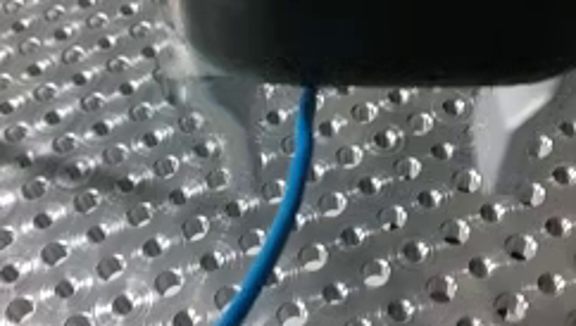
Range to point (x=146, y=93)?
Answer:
~10.7 inches
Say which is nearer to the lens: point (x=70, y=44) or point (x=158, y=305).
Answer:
point (x=158, y=305)
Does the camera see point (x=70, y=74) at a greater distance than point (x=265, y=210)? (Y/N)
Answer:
Y
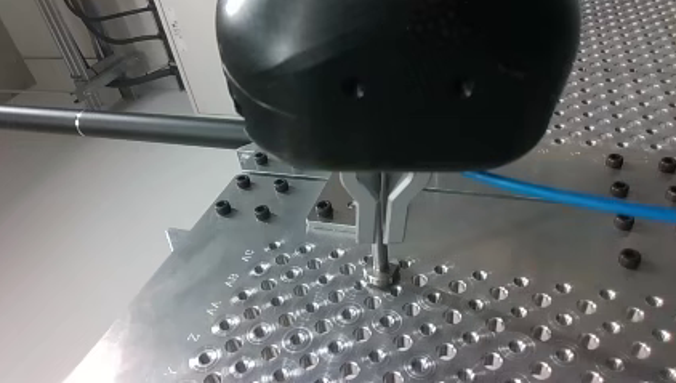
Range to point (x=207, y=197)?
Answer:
~63.3 inches
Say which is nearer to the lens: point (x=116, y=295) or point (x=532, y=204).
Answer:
point (x=532, y=204)
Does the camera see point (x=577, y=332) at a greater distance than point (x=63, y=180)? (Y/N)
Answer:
N
